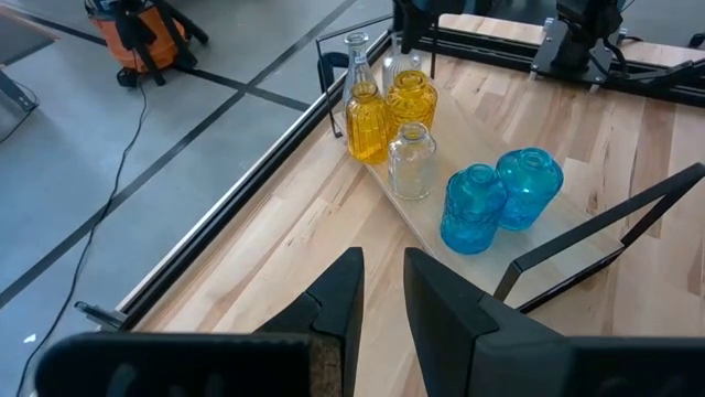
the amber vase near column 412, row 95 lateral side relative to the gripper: right
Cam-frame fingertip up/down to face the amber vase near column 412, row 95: up
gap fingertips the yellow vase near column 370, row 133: 0.397 m
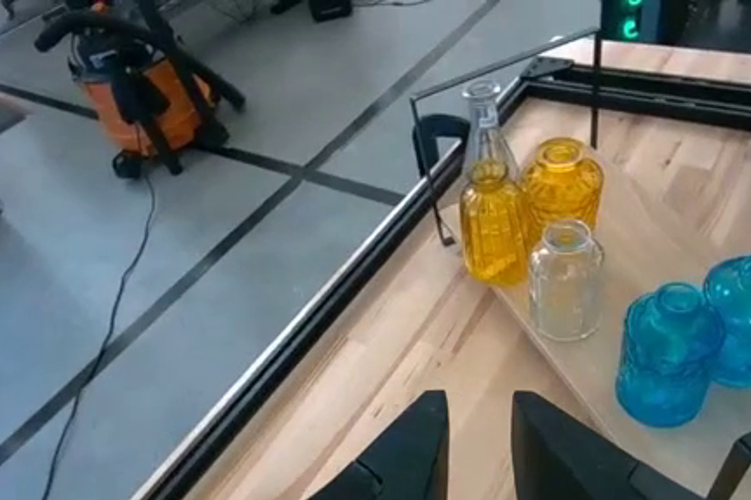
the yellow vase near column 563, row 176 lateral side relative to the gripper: right
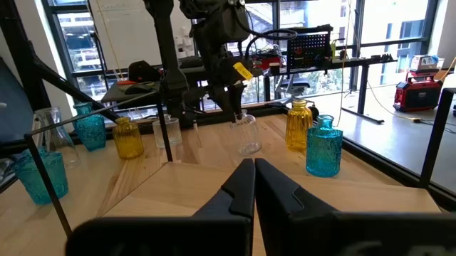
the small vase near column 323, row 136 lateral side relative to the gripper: right
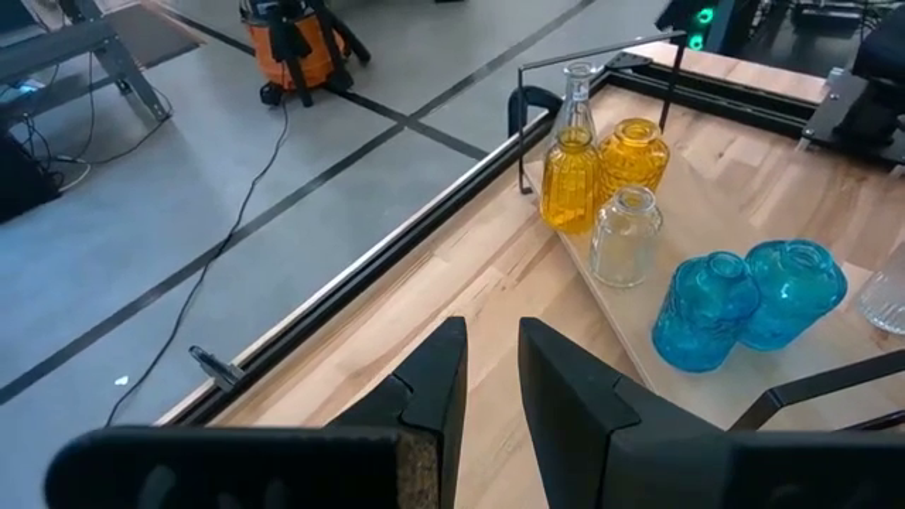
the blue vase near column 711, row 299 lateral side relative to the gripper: right
